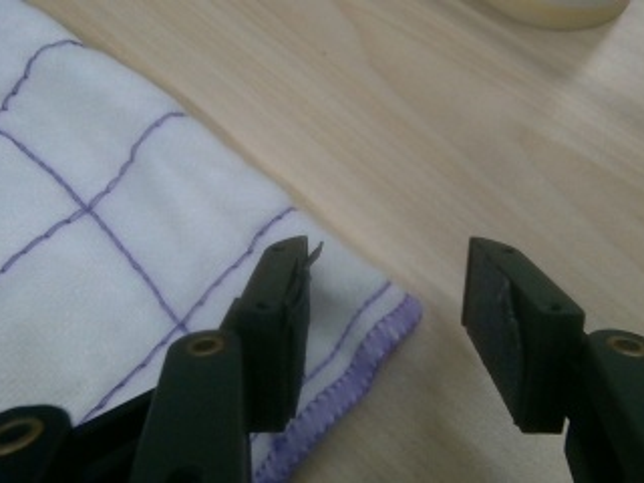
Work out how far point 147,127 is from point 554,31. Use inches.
5.9 inches.
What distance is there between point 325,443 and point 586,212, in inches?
4.0 inches.
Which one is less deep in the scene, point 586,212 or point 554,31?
Point 586,212.
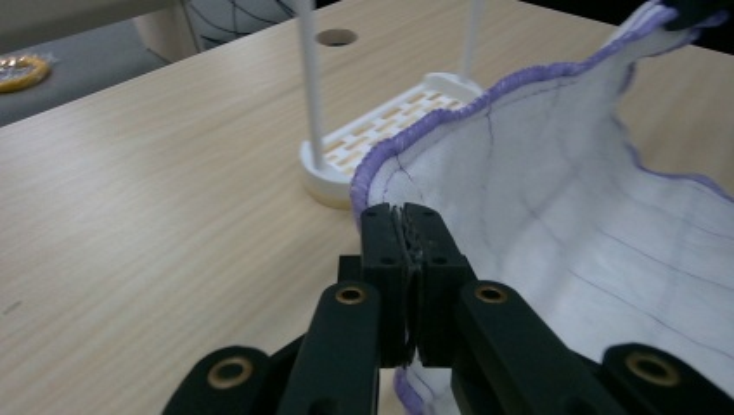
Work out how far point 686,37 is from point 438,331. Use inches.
9.1 inches.
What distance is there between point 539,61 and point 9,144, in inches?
19.3 inches.
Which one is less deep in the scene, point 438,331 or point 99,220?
Point 438,331.
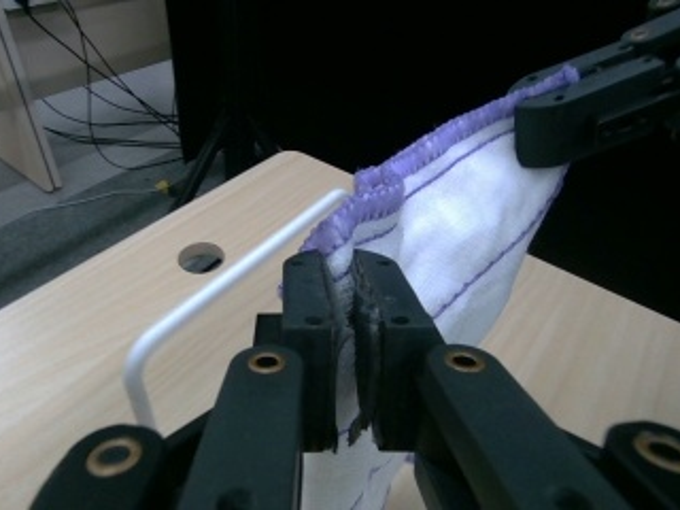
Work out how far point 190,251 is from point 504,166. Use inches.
16.1 inches.
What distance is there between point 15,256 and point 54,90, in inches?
21.5 inches.
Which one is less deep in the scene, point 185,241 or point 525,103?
Point 525,103.
